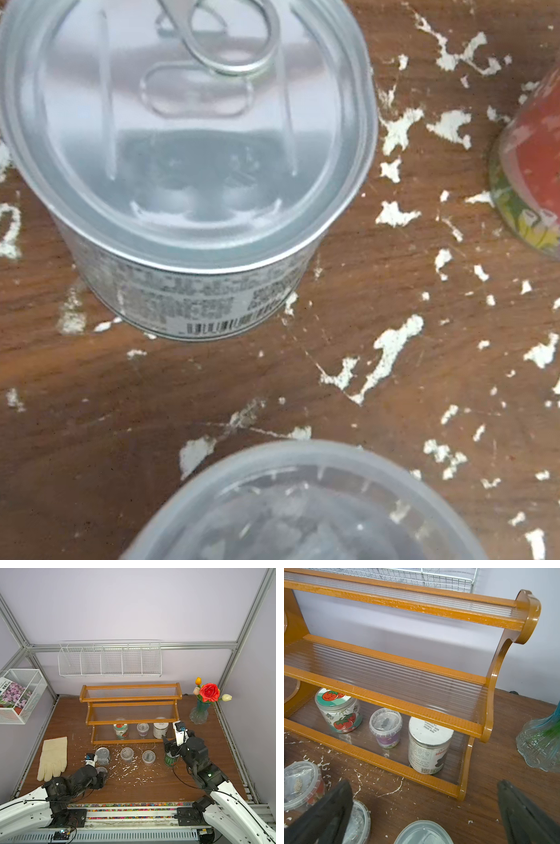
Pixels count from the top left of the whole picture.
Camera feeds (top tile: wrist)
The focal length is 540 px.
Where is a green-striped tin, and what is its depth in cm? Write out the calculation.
Position in the image: (184, 113)
Edge pixels: (41, 203), (354, 18)
Span in the image = sqrt((354 - 41)**2 + (203 - 18)**2) = 364 px
Real span ~ 7.6 cm
Depth = focal length * real span / span in the image = 540 * 7.6 / 364 = 11.3 cm
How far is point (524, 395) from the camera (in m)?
0.178
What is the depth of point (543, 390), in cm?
18.0
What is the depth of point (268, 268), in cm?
11.0
